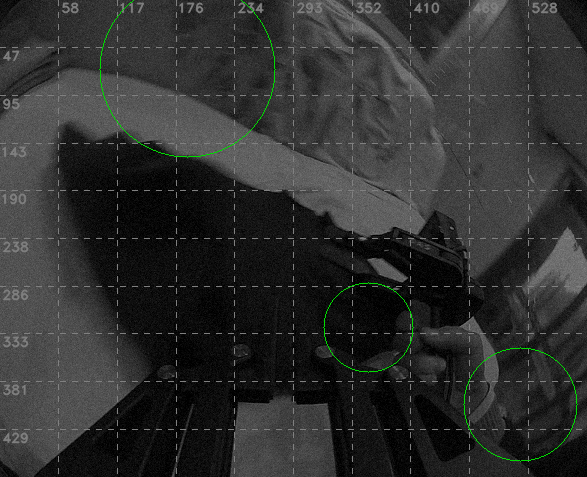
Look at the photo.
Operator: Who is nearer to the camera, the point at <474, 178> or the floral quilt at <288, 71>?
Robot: The floral quilt at <288, 71>.
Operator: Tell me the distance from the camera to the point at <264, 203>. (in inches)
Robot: 13.1 inches.
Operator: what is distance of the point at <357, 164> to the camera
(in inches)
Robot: That's 26.1 inches.
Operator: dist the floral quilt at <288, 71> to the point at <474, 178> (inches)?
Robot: Roughly 56.9 inches in a straight line.
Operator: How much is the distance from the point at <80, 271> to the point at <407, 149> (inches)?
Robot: It comes to 34.0 inches.
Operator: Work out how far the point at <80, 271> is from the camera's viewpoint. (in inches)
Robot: Close to 5.4 inches.
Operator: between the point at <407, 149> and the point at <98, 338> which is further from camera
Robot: It's the point at <407, 149>.
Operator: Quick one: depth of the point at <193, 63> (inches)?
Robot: 13.3 inches or so.
